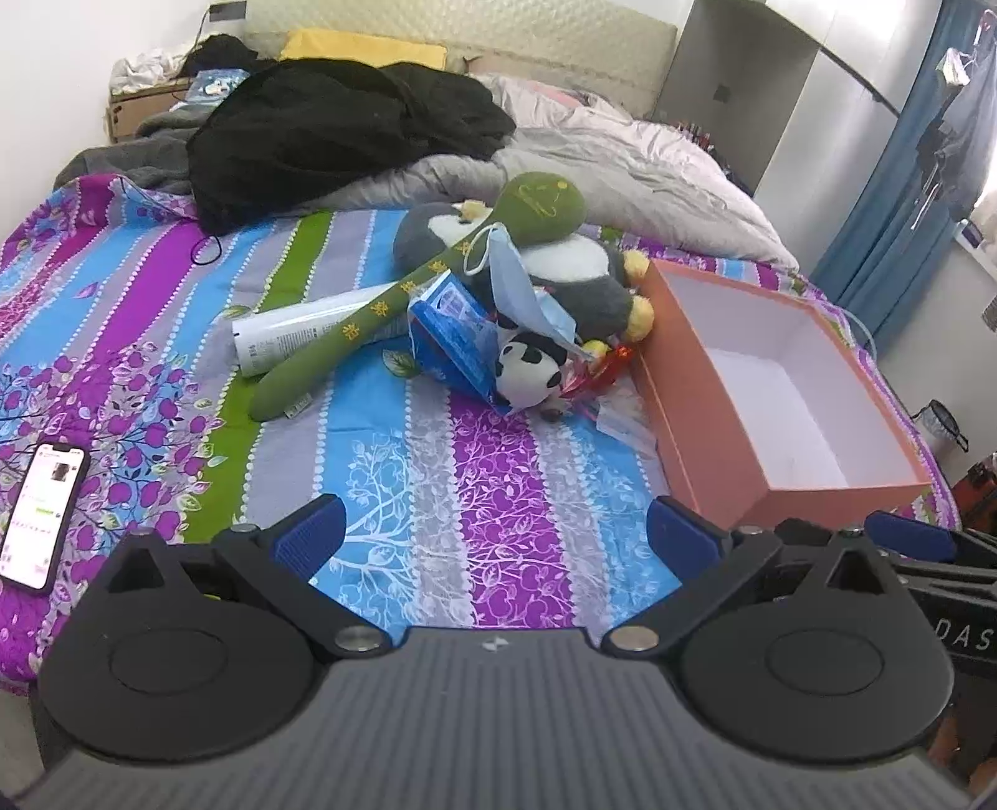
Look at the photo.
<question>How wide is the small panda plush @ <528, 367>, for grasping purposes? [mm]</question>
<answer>61 millimetres</answer>
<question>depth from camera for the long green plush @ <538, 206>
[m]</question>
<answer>0.510 metres</answer>
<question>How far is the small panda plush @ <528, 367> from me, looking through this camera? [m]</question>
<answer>0.411 metres</answer>
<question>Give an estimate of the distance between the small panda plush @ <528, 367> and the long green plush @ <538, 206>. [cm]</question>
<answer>21.7 centimetres</answer>
